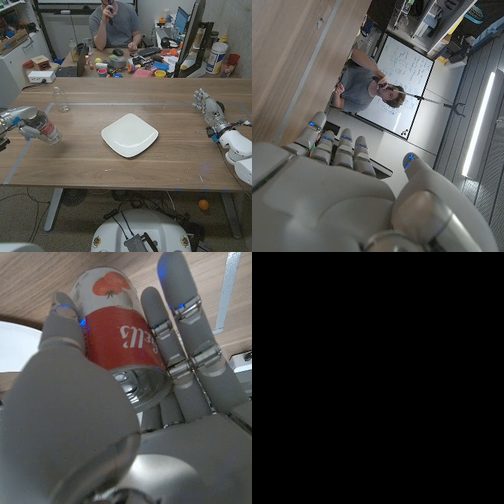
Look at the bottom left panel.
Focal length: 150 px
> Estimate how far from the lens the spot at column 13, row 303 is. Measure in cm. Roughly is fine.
About 26 centimetres.
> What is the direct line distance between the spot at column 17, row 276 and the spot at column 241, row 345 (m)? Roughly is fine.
About 0.58 metres.
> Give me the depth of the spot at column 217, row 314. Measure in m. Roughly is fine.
About 0.34 metres.
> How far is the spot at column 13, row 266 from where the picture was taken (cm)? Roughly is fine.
About 21 centimetres.
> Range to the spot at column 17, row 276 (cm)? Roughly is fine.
About 22 centimetres.
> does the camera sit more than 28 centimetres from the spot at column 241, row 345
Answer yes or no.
Yes.
